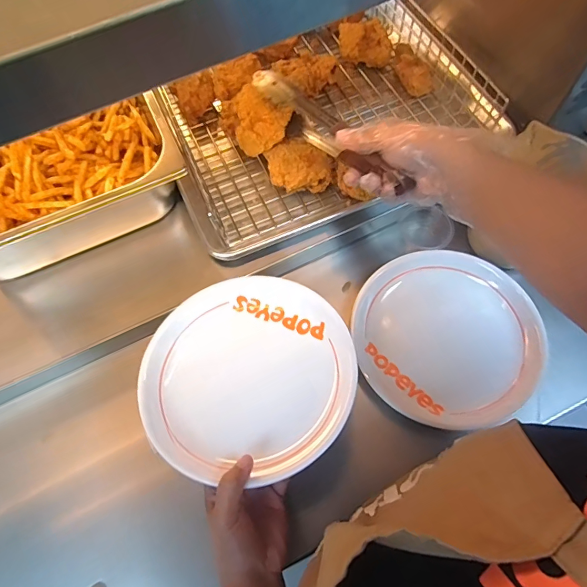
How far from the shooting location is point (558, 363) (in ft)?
1.60

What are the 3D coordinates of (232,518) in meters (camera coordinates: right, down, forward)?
(-0.052, 0.192, 0.353)

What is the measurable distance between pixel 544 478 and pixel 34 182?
0.62 metres

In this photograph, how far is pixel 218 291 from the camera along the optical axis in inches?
19.46

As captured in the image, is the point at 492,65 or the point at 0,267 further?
the point at 492,65

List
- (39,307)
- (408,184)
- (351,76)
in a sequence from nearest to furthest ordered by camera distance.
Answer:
1. (408,184)
2. (39,307)
3. (351,76)

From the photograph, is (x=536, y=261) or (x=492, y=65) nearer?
(x=536, y=261)

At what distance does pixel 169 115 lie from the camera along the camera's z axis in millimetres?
534

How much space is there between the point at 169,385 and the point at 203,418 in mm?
53

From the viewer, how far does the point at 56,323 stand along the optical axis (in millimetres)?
591

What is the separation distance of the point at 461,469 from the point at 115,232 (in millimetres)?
493

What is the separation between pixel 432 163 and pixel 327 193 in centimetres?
19.7

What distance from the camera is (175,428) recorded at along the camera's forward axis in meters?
0.42

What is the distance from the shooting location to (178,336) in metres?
0.47

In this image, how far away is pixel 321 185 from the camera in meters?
0.55

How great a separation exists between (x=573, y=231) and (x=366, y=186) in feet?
0.66

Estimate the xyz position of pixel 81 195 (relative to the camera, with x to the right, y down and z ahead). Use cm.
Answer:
(-28.0, -13.0, 54.8)

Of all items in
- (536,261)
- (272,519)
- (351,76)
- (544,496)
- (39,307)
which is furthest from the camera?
(351,76)

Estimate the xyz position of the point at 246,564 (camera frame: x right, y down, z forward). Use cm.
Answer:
(-3.9, 22.9, 35.0)

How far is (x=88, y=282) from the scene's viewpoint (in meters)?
0.58

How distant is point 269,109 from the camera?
0.53m

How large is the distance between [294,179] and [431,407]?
32.2cm
